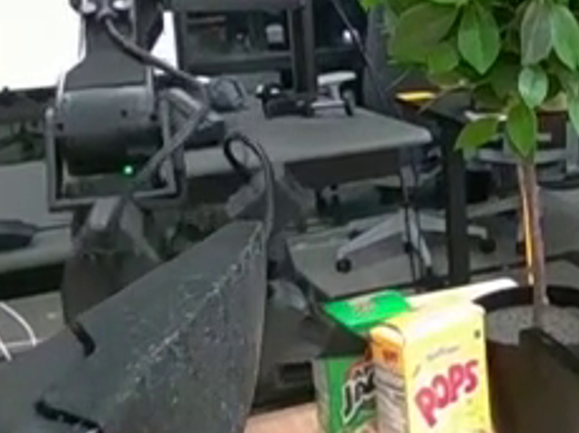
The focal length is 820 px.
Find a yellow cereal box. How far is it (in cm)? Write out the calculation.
Location: (439, 388)
Edge pixels: (373, 382), (486, 395)
Apparent span = sqrt((486 - 373)^2 + (395 - 382)^2) = 114 px
Actual span ≈ 8.4 cm
Distance from the camera = focal length * actual span / apparent span = 820 * 8.4 / 114 = 60.4 cm
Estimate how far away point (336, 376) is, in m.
0.590
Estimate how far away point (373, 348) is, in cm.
57.6
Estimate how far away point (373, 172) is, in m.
1.167
